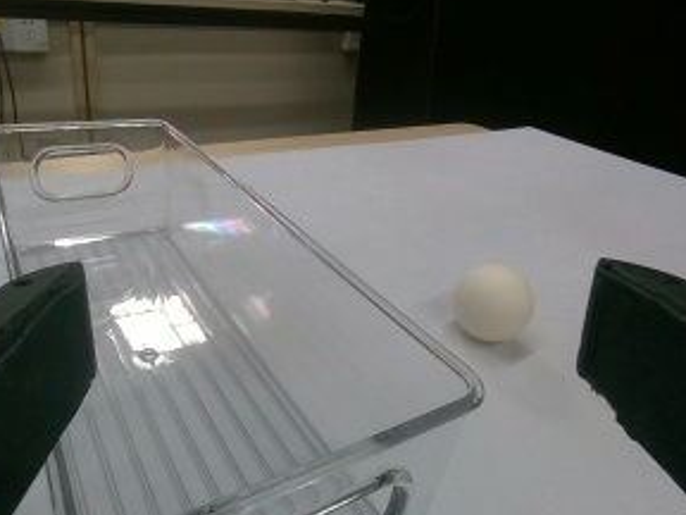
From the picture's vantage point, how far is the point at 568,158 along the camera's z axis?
2.035 feet

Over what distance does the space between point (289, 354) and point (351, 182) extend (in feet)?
0.857

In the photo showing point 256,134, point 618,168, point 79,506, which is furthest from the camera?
point 256,134

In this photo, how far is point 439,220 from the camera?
0.416 m

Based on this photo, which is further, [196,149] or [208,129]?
[208,129]

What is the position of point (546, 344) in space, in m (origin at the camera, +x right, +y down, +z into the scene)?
(0.107, 0.046, 0.291)

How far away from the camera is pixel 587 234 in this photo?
434mm

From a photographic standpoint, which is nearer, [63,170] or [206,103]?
[63,170]

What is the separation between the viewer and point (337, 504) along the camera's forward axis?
0.120 m

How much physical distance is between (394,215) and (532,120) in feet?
3.283

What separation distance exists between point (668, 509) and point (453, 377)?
0.130 m

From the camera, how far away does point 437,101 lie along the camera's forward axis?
154.4 cm

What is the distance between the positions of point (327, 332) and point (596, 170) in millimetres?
507

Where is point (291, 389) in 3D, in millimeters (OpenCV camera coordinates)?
(-23, 58, 228)

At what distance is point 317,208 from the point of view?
1.317ft

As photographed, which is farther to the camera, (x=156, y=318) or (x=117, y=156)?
(x=117, y=156)

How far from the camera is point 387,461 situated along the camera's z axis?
122 mm

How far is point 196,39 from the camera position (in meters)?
1.523

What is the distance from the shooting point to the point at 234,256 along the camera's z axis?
0.250 metres

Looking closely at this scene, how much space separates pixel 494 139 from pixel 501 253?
12.60 inches

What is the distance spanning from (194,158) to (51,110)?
1.344 m

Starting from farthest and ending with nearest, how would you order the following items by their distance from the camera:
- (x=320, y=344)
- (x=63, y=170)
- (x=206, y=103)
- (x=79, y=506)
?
(x=206, y=103) → (x=63, y=170) → (x=320, y=344) → (x=79, y=506)

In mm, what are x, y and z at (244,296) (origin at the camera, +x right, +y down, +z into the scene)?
(-49, 19, 252)
